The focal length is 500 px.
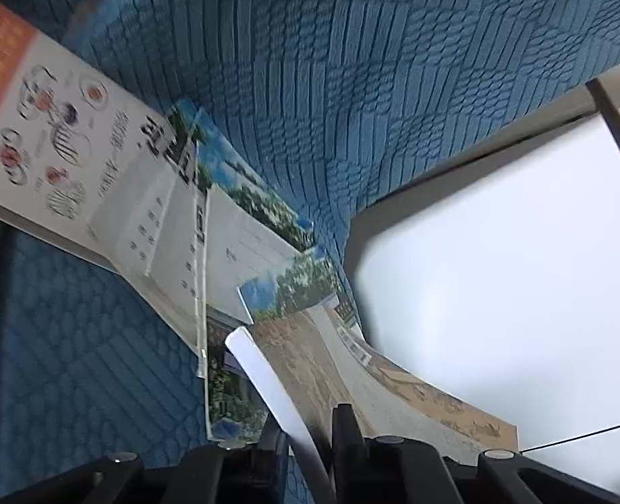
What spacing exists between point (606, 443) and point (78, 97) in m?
0.52

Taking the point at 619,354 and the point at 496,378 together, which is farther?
the point at 496,378

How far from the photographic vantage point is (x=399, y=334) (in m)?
0.57

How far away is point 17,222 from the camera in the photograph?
0.23 m

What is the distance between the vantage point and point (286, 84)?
0.38 metres

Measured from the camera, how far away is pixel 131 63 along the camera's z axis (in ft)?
1.08

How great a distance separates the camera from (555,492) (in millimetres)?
78

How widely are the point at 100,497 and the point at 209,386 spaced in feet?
0.78

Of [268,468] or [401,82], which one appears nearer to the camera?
[268,468]

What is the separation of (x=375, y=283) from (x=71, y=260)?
1.367ft

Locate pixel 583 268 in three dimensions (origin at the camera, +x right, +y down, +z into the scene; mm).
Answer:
(280, 11, 473)

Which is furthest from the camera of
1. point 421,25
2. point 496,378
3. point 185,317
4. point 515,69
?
point 496,378

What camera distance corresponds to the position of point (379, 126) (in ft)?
1.41

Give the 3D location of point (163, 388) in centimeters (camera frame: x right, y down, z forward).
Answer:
(-8.6, 7.8, 28.3)

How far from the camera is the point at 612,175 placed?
484 mm

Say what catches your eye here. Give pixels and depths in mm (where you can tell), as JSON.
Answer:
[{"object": "white tabletop", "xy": [521, 245], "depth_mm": 523}, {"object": "white booklet", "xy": [175, 232]}, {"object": "blue backrest", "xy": [386, 9], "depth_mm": 337}, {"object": "orange-and-white book", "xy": [0, 144], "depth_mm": 233}]

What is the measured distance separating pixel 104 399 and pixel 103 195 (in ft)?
0.39

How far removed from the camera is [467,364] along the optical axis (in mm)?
513
